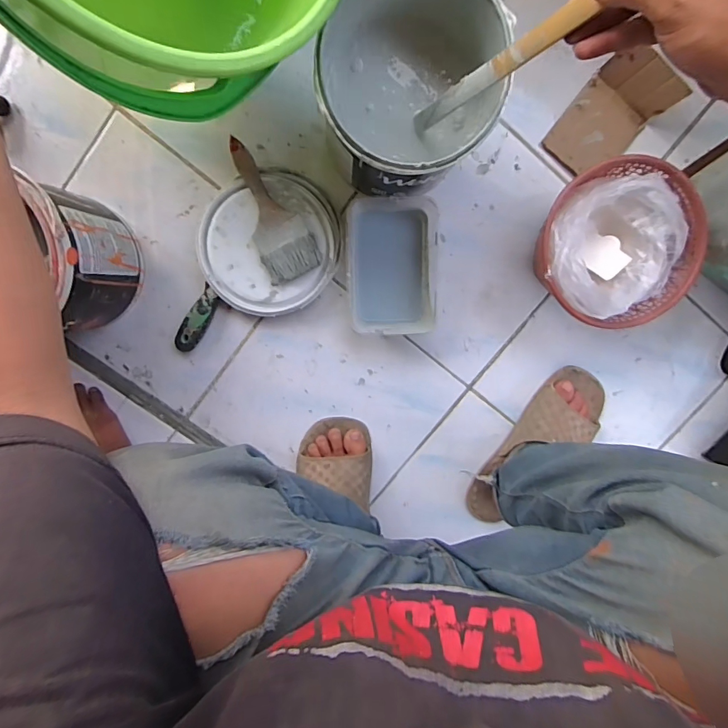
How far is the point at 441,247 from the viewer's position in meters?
0.594

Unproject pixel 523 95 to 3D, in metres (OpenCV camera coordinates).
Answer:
(0.215, -0.361, 0.574)

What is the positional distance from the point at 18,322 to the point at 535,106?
2.066 ft

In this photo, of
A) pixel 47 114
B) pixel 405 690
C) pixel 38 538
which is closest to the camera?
pixel 38 538

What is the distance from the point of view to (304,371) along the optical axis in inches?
24.27

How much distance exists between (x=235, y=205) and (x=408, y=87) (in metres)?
0.249

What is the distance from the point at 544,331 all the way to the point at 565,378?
0.073 m

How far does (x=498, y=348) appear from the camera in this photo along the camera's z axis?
62.6cm

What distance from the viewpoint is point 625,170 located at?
0.504m

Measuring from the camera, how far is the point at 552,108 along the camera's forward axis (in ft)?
1.867

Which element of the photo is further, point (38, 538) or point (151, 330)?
point (151, 330)

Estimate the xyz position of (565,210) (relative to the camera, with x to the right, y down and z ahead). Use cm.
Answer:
(24.0, -18.3, 51.0)

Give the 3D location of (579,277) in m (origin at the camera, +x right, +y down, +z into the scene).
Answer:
(0.243, -0.097, 0.482)

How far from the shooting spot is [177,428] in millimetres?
594

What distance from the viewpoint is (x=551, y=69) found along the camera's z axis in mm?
564

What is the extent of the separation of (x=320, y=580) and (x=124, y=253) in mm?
455

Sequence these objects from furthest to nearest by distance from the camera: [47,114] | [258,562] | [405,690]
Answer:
1. [47,114]
2. [258,562]
3. [405,690]

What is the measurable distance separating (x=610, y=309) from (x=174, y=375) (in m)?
0.579

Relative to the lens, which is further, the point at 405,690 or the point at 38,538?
the point at 405,690

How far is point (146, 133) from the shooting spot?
553 mm

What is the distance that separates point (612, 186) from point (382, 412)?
16.06 inches

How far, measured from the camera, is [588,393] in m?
0.621
